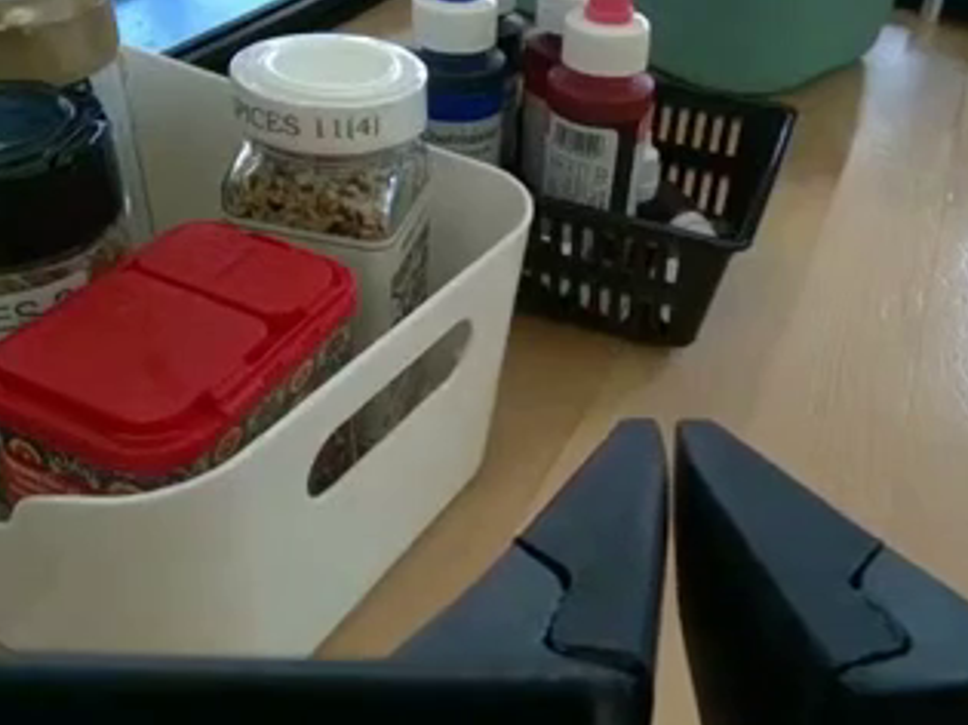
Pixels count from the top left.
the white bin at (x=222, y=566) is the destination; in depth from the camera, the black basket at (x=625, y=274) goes closer
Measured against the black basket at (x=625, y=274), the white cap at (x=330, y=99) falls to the left in the image.
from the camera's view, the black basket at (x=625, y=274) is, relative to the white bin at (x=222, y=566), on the right.
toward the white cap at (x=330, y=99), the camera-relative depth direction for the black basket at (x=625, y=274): closer
